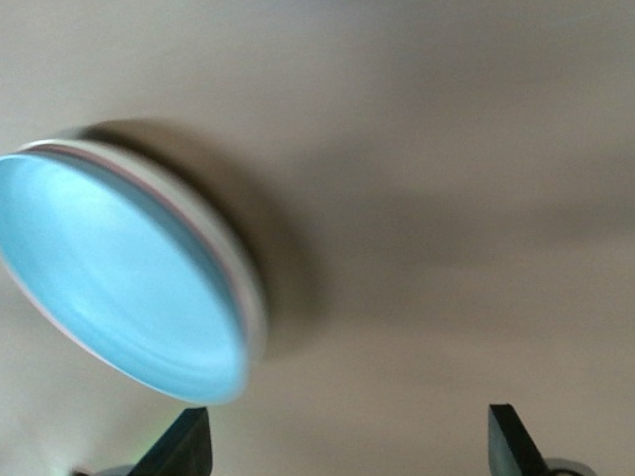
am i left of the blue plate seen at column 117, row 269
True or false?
false
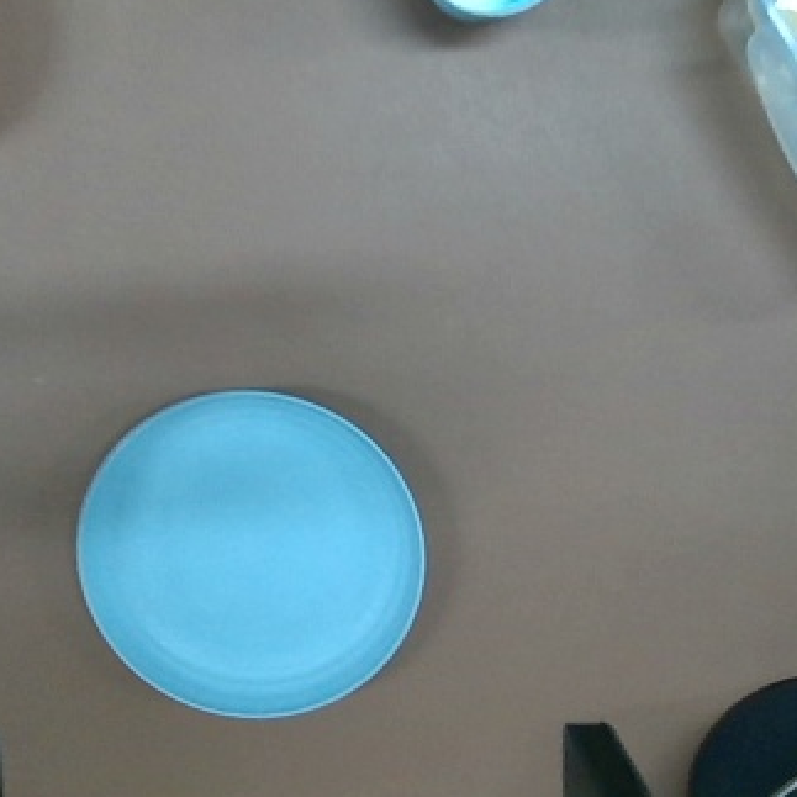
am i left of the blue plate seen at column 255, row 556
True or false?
false
